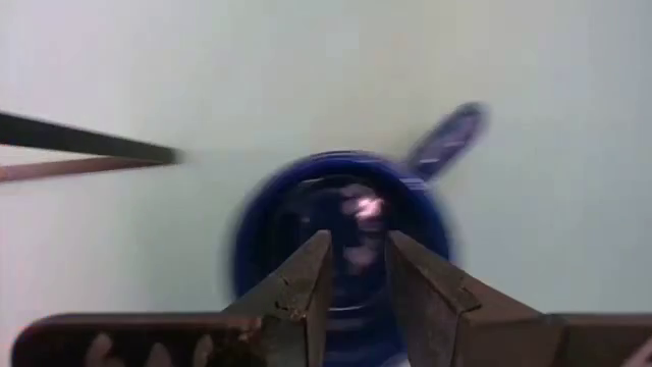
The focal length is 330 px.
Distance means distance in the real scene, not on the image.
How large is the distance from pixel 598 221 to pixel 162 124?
0.311 metres

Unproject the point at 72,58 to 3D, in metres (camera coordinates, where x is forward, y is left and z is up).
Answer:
(0.233, 0.183, 0.092)

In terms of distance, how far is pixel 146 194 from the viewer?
23.1 centimetres

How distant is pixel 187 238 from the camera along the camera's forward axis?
23.0cm

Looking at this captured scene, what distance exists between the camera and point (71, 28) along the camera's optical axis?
0.233 meters

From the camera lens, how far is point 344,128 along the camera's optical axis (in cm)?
22.9

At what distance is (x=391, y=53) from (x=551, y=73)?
4.42 inches

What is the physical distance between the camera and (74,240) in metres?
0.232

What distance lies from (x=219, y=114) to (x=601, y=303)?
29.5 cm

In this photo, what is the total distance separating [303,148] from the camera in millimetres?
230

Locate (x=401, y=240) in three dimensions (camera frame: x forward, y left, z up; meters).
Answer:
(0.097, -0.021, -0.016)

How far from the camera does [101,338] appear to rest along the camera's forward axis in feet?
0.115

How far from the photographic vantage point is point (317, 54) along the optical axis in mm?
230

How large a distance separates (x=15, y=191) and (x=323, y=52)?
0.788ft

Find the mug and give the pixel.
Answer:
(341, 218)
